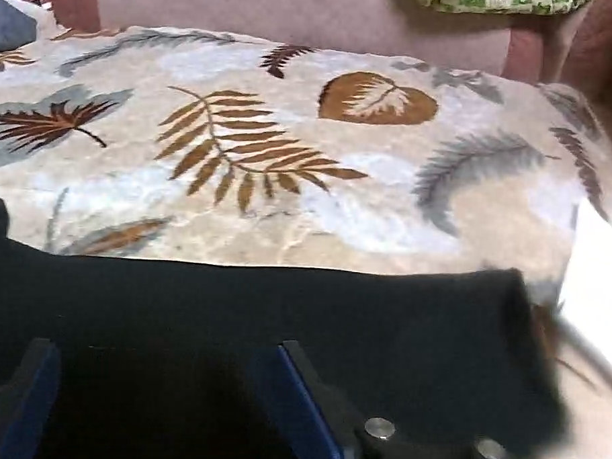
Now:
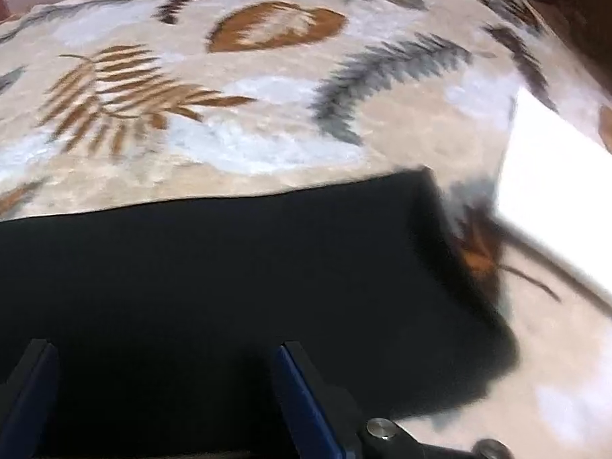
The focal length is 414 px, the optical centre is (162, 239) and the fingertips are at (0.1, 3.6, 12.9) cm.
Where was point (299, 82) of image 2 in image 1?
[402, 163]
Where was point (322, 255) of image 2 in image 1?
[437, 338]
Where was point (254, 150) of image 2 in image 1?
[370, 227]
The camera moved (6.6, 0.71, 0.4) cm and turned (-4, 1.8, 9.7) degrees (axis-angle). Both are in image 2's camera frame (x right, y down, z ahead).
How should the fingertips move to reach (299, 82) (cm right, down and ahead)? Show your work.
In image 1: (402, 163)
Lens distortion: too large to triangulate
Depth by eye ≈ 28.2 cm
Right of the camera ≈ 10.3 cm
Down from the camera ≈ -11.7 cm
From the fingertips = (right, down, depth) − fingertips = (10.3, -11.7, 28.2) − (0.1, 3.6, 12.9) = (10.2, -15.3, 15.3) cm
If I closed now, would that point be between the fingertips? no
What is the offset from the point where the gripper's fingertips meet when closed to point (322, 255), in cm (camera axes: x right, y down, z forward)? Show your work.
In image 1: (437, 338)
Lens distortion: too large to triangulate
Depth by eye ≈ 16.8 cm
Right of the camera ≈ 6.8 cm
Down from the camera ≈ 0.7 cm
From the fingertips = (right, down, depth) − fingertips = (6.8, 0.7, 16.8) − (0.1, 3.6, 12.9) = (6.7, -2.9, 3.9) cm
If I closed now, would that point be between the fingertips? no
